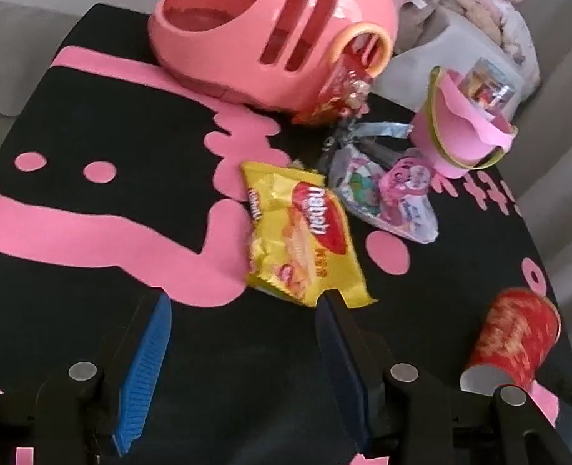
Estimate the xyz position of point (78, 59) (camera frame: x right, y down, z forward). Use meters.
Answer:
(-0.165, -0.138, 0.254)

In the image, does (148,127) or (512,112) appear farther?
(512,112)

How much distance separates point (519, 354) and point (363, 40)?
26.3cm

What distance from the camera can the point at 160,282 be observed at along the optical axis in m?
0.195

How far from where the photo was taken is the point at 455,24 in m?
0.563

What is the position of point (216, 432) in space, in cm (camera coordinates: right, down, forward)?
(-3.0, 9.7, 16.5)

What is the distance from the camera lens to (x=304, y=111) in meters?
0.299

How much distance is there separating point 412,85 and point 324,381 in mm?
561

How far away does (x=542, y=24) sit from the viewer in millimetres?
693

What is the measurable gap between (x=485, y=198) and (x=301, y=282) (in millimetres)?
343

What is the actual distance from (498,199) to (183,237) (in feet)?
1.440

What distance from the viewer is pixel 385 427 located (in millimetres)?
71

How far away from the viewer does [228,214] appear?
9.53 inches

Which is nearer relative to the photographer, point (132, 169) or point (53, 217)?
point (53, 217)

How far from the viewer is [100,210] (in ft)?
0.649

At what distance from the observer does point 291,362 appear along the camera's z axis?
206 mm

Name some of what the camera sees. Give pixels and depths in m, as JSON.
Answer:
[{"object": "pink pail", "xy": [459, 134], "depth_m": 0.366}, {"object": "pink basket", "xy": [281, 25], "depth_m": 0.251}, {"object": "yellow packet", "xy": [303, 240], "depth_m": 0.243}]

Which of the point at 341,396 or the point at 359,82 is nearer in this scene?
the point at 341,396
